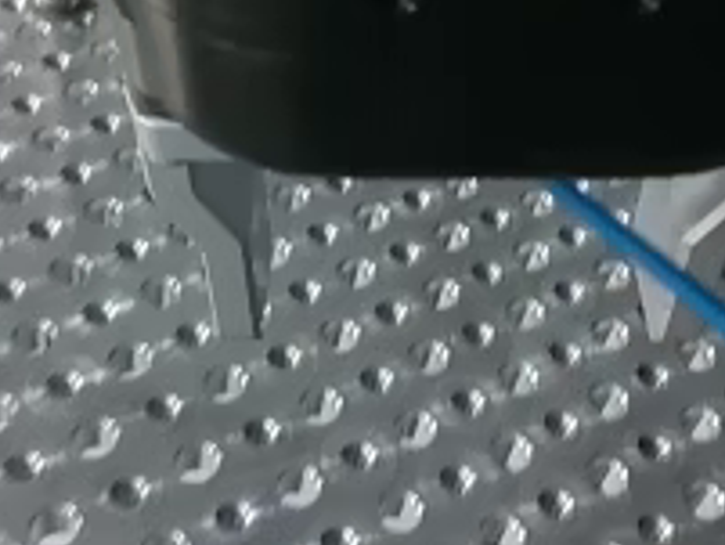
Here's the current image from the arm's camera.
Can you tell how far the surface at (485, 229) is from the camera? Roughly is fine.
270 millimeters
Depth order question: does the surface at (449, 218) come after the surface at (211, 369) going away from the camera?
Yep
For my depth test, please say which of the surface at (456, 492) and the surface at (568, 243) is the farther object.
The surface at (568, 243)
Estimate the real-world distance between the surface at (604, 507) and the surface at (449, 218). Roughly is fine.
84 millimeters
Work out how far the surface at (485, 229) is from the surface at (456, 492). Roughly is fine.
77 millimeters
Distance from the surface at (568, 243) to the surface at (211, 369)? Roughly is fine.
97 millimeters
